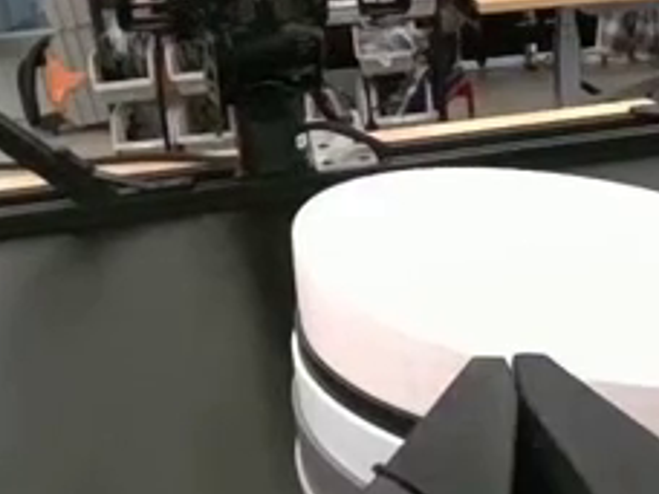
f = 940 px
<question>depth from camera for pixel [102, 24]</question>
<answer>259.1 centimeters</answer>
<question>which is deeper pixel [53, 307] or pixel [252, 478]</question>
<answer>pixel [53, 307]</answer>
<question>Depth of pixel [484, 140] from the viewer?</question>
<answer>83.6 centimeters</answer>
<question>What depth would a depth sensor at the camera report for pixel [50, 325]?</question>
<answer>56.0 centimeters</answer>
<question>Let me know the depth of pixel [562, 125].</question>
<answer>83.8 centimeters</answer>
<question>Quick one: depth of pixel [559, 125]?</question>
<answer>83.8 centimeters</answer>
